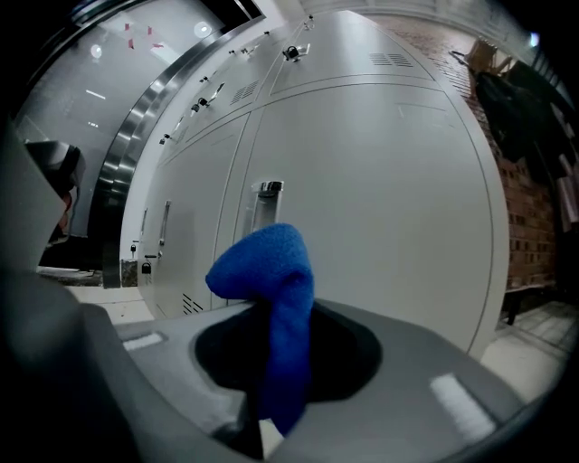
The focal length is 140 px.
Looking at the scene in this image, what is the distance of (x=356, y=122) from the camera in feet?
0.367

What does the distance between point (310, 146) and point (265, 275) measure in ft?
0.425

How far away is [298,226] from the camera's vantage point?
4.81 inches

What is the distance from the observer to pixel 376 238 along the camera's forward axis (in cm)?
9.5

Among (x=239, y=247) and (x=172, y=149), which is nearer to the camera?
(x=239, y=247)

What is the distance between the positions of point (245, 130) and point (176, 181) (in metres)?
0.221

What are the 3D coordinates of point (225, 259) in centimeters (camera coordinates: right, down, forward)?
(-4.9, 2.2, 9.7)

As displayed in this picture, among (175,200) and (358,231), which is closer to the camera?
(358,231)

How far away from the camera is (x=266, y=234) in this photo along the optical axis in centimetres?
9.8

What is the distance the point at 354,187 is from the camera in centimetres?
10.7

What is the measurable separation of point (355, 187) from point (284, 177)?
0.071 metres

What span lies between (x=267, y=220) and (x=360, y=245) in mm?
89

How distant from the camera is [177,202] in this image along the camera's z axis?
0.775ft

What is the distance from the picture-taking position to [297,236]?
10.0cm

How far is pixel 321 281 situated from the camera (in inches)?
4.24

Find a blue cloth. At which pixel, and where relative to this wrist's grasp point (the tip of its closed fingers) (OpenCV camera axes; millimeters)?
(272,297), offset (-4, -9, -24)

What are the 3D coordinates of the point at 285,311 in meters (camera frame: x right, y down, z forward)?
(-0.003, 0.051, 0.078)
